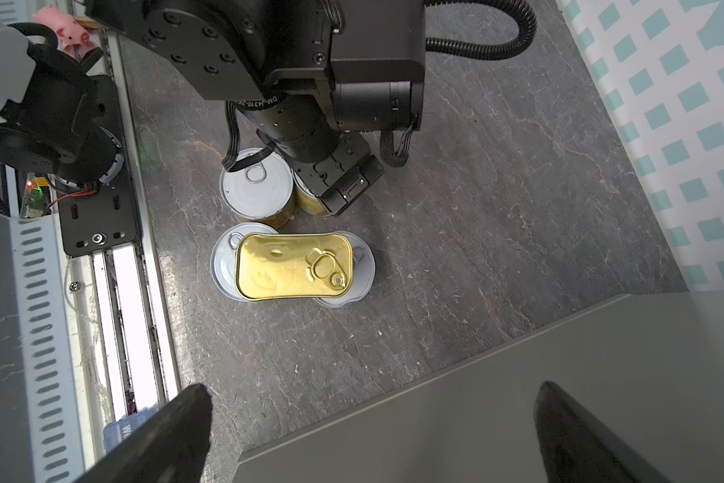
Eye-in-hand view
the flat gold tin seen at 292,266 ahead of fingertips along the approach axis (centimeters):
18.3
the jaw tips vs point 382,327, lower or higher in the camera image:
lower
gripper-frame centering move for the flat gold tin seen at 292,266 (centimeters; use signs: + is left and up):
(+6.7, -8.0)
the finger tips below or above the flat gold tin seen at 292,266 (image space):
below
